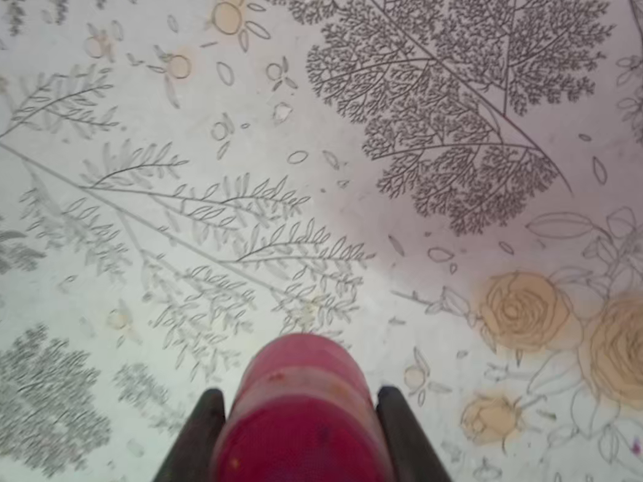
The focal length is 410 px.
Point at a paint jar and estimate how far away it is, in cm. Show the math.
Location: (302, 474)
Endpoints: (216, 444), (385, 444)
Size in pixels = 385 - 216 = 169 px
Physical size ≈ 2.8 cm
Depth = focal length * physical size / size in pixels = 410 * 2.8 / 169 = 6.8 cm
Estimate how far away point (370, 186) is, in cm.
14.6
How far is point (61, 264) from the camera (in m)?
0.166
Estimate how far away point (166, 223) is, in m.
0.158
